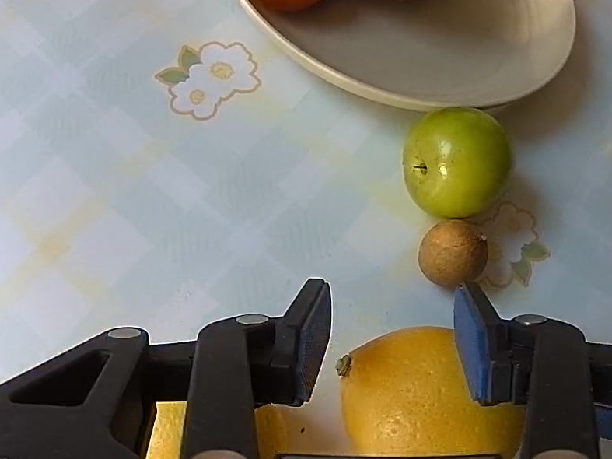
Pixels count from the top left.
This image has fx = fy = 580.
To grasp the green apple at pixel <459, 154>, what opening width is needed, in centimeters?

approximately 4.3 cm

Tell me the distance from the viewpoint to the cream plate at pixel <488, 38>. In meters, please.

approximately 0.309 m

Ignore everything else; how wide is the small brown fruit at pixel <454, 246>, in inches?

approximately 1.1 in

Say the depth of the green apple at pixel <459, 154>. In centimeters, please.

approximately 22.1 cm

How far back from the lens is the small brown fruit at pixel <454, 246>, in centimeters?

approximately 21.7 cm

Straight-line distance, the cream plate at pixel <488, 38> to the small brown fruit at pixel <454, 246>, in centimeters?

approximately 13.7 cm

